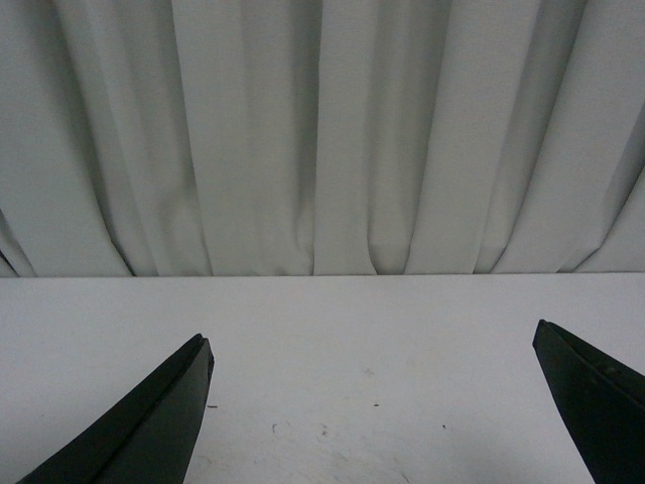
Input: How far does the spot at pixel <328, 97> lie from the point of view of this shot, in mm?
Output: The camera is 411 mm from the spot at pixel <328, 97>.
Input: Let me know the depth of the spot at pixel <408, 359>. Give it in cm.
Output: About 45.0 cm.
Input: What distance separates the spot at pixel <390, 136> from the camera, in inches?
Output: Depth: 18.3 in.
